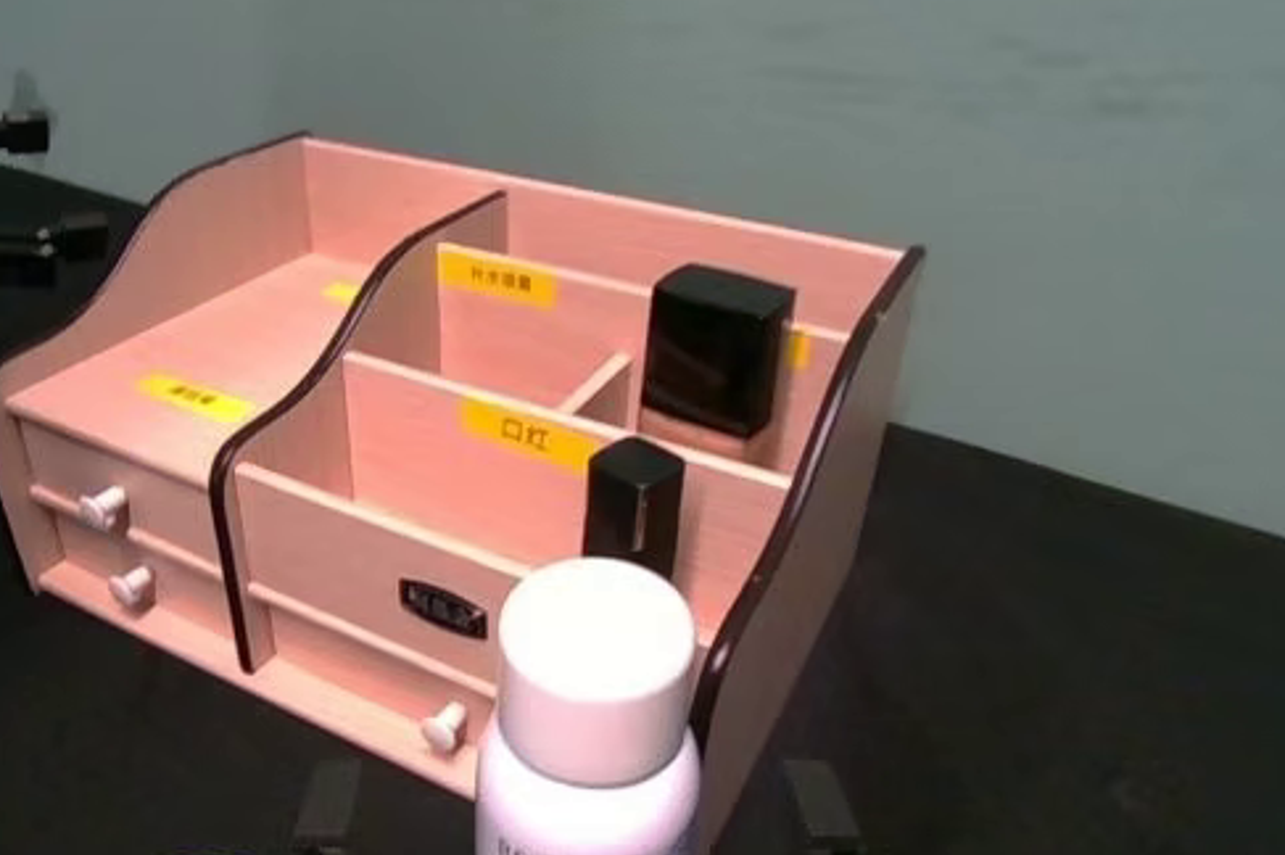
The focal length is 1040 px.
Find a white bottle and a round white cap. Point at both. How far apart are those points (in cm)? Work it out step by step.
White bottle: at (587, 753), depth ≈ 17.8 cm
Round white cap: at (597, 634), depth ≈ 18.2 cm
Difference in the image plane ≈ 2.0 cm
Depth difference = 18.2 - 17.8 = 0.4 cm
Straight-line distance = √(difference in the image plane² + depth difference²) = √(2.0² + 0.4²) = 2.0 cm
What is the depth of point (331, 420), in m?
0.362
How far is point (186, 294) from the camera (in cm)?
43.4
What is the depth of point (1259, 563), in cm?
44.3
